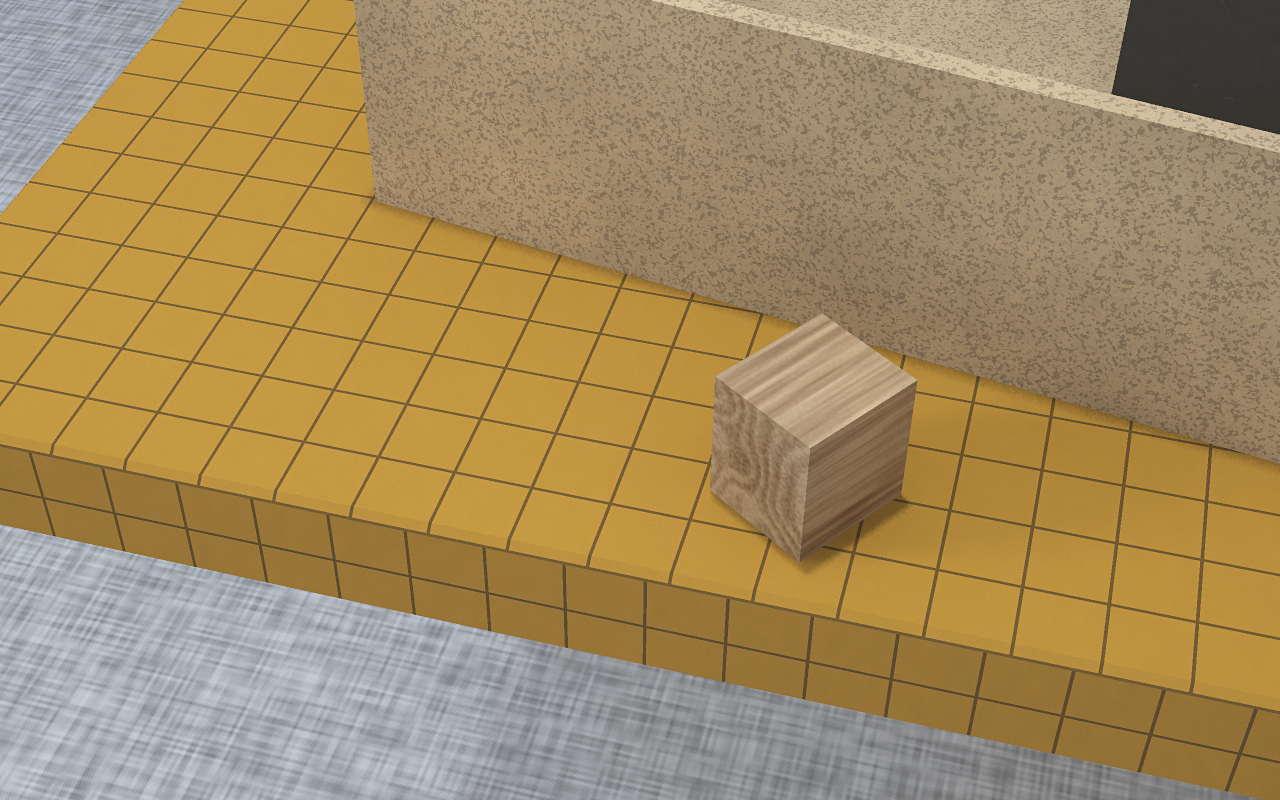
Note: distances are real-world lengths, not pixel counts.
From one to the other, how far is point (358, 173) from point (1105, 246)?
0.19 m

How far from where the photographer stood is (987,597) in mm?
376

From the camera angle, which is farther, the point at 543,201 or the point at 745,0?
the point at 745,0

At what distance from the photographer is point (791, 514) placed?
1.234 feet

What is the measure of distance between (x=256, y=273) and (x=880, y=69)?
157mm

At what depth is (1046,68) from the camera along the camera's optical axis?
0.51m

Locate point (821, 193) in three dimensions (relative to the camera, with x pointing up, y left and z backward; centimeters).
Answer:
(4.4, -3.9, -41.0)

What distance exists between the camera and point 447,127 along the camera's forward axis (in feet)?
1.46

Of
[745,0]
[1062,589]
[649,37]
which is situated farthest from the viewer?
[745,0]

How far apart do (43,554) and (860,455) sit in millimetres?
1271

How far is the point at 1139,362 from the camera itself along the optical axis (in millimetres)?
402

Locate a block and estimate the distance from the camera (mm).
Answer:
(810, 435), 363 mm

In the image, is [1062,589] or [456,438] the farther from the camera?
[456,438]

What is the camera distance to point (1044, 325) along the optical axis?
16.02 inches

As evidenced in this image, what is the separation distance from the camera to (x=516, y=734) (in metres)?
1.40

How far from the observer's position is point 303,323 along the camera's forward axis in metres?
0.43

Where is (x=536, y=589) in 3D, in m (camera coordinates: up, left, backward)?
(-0.039, 0.021, -0.391)

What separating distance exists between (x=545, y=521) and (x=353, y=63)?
17.9cm
